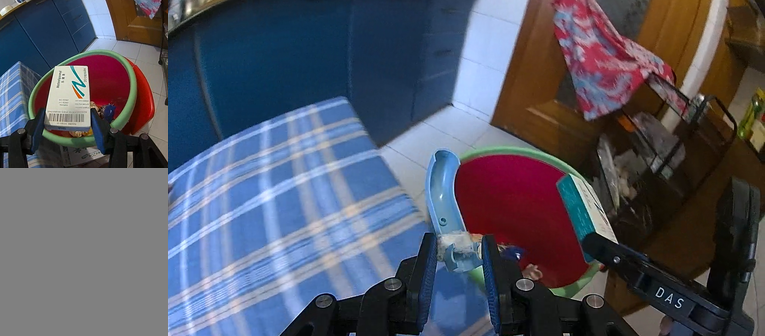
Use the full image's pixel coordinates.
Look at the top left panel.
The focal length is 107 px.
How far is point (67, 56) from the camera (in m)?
1.08
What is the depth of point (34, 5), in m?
0.66
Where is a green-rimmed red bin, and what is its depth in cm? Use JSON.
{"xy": [121, 58], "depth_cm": 20.9}
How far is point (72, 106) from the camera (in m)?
0.11
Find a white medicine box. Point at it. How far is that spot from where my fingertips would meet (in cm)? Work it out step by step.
Where the fingertips would meet: at (69, 112), depth ≈ 12.9 cm
White medicine box: at (69, 96), depth ≈ 12.1 cm
Ahead = object depth − fingertip depth = 12.1 − 12.9 = -0.8 cm
Right of the fingertips ≈ 0.0 cm
Down from the fingertips ≈ -2.1 cm
Distance = √(ahead² + right² + down²) = √((-0.8)² + 0.0² + (-2.1)²) = 2.2 cm
